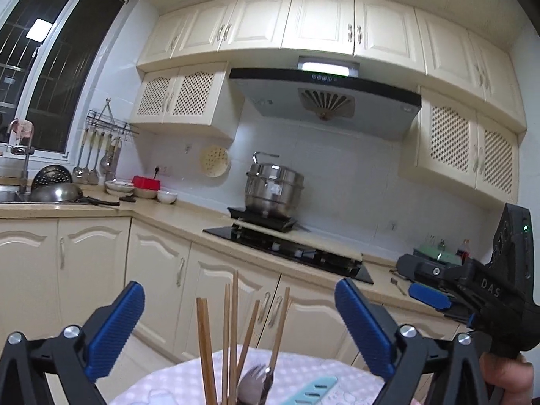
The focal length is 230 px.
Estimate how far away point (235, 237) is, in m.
1.058
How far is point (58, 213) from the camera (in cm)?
74.3
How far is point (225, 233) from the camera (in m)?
1.110
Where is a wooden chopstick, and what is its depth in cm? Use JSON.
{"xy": [277, 344], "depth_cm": 20.3}
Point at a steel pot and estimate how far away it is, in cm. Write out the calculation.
Location: (273, 189)
Edges: (247, 179), (300, 193)
Size in the image = √((300 − 247)² + (193 − 179)²) = 55 px
Physical size ≈ 26.9 cm
Distance = focal length × physical size / size in the image = 230 × 26.9 / 55 = 112.5 cm
